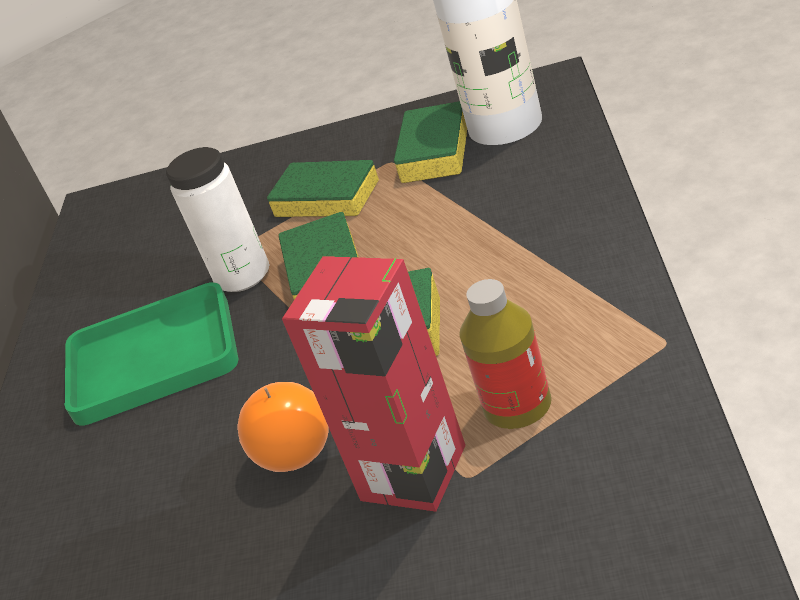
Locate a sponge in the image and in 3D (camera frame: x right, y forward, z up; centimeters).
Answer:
[323,188], at (-8.6, 128.5, 12.5)

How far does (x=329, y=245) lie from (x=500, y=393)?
32.0cm

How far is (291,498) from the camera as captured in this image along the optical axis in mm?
966

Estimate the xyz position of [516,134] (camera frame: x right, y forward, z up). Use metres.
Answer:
(0.133, 1.305, 0.188)

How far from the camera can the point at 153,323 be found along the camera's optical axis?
121.5cm

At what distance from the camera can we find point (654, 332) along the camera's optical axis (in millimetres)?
1005

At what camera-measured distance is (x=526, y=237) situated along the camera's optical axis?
116.2 cm

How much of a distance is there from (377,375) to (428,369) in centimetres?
7.3

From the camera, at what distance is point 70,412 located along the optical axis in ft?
3.64

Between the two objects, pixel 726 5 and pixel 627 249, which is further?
pixel 726 5

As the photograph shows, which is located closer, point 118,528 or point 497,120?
point 118,528

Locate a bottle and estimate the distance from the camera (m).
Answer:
[504, 358], 0.911 m

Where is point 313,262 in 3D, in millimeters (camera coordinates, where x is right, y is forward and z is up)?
(-88, 1165, 38)

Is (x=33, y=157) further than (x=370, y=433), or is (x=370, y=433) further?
(x=33, y=157)

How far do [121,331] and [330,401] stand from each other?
43.2cm

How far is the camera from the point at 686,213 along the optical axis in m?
2.13

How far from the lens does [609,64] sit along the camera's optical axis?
103.68 inches

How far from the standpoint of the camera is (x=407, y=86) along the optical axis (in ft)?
9.23

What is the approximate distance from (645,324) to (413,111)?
18.42 inches
